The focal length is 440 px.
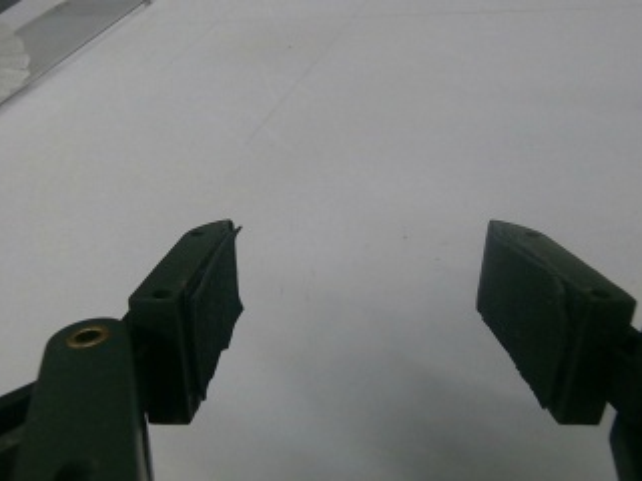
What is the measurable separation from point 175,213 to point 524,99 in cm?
16.6

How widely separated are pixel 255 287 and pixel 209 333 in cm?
8.0

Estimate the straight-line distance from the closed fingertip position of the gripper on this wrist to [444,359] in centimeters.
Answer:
4.1

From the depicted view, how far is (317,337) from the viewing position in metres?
0.140

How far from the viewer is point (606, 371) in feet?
0.223

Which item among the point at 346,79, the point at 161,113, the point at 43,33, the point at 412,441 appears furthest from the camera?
the point at 43,33

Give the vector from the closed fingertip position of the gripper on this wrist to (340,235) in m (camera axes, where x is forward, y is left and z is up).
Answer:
(0.054, 0.002, 0.008)

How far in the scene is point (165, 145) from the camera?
0.239m

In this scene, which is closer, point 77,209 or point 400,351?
point 400,351

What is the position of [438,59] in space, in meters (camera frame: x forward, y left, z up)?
(0.232, -0.063, 0.097)

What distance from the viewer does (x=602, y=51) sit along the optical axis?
0.672 feet

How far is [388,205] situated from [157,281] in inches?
4.43

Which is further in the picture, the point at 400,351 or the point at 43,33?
the point at 43,33

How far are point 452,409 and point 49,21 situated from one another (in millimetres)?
534

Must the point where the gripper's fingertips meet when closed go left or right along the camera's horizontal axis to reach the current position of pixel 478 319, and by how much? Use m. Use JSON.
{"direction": "right", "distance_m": 0.038}

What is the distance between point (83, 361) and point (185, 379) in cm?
1.6

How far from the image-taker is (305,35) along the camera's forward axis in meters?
0.287

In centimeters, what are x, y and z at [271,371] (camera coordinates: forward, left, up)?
(13.6, 1.5, -4.1)

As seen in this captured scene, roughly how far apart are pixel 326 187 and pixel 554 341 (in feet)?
0.411

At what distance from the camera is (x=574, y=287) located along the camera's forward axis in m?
0.069

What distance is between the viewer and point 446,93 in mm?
210

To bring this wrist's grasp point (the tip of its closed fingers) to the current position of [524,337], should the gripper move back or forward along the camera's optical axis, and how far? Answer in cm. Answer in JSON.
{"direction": "back", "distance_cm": 3.1}

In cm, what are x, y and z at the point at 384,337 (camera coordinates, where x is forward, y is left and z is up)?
(13.5, -2.0, -3.0)

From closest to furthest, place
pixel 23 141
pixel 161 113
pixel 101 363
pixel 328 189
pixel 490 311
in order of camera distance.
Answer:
pixel 101 363, pixel 490 311, pixel 328 189, pixel 161 113, pixel 23 141

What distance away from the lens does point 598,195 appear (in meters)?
0.152

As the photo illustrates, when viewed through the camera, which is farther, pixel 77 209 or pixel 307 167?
pixel 77 209

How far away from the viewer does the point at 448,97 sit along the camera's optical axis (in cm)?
20.7
